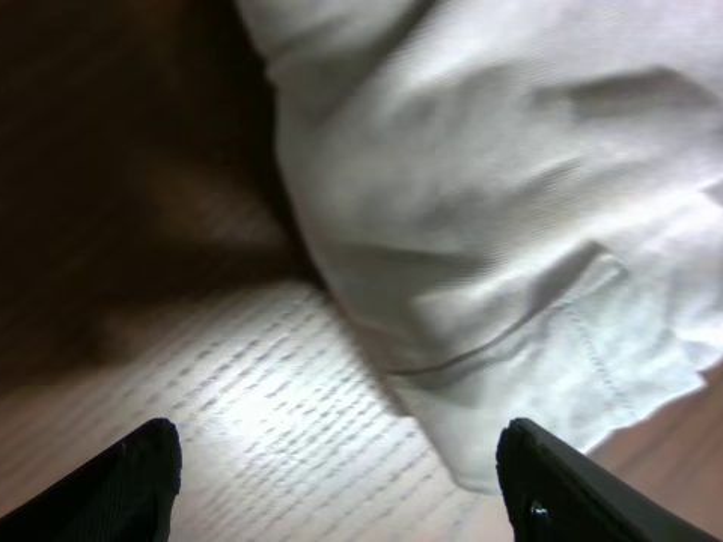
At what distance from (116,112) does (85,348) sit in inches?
2.09

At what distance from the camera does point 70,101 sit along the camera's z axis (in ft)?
0.32

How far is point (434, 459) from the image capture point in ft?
0.52

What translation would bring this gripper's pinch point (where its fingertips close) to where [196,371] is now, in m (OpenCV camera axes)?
(-0.036, -0.009, 0.025)

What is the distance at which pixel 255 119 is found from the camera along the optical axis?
4.47 inches

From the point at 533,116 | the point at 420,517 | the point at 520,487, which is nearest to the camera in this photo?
the point at 520,487

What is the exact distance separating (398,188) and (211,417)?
75mm

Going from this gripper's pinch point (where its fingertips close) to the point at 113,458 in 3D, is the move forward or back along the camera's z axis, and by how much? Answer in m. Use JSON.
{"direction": "back", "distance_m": 0.023}

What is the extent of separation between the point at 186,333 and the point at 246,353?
0.02 metres

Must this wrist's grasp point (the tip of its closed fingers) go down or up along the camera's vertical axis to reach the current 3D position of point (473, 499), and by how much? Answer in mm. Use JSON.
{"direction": "down", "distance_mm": 45}

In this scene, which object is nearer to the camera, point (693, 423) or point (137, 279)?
point (137, 279)

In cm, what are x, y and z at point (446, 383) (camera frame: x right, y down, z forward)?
(2.3, 3.0, 13.2)

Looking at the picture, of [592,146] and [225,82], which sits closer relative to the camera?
[225,82]

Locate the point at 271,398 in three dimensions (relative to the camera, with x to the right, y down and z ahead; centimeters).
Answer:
(-2.4, 3.4, 13.0)

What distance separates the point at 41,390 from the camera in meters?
0.11

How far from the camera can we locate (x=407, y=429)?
5.93 inches

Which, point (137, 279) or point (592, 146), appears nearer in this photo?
point (137, 279)

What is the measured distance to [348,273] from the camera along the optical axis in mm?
121

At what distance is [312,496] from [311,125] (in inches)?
4.07

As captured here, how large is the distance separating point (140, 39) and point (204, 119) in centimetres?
2.0

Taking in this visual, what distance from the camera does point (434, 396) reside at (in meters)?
0.13

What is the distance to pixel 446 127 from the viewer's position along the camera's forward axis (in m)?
0.12

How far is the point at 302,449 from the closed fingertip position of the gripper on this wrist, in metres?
0.05

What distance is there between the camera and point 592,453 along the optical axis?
0.618 feet

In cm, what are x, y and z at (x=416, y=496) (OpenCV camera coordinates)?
(1.8, 7.3, 15.8)

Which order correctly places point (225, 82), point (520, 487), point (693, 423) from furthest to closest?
point (693, 423) → point (225, 82) → point (520, 487)

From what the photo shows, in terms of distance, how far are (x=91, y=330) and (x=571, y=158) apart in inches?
5.11
